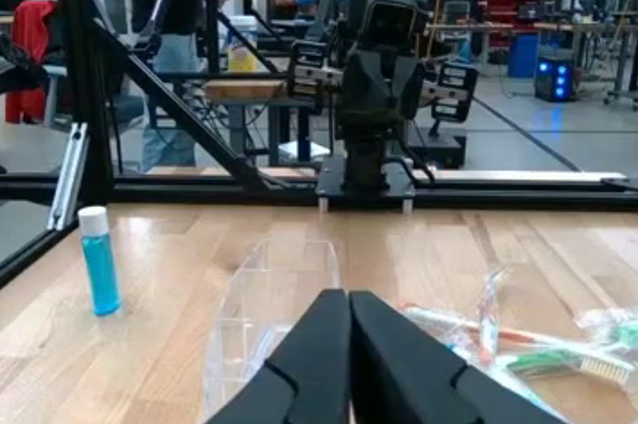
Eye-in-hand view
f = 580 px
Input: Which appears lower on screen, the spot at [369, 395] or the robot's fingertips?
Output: the spot at [369, 395]
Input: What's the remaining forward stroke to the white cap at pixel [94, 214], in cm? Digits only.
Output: 34.9
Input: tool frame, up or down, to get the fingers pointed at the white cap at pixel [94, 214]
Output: down
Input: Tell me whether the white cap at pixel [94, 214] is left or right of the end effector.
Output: left
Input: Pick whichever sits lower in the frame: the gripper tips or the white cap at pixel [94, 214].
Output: the gripper tips
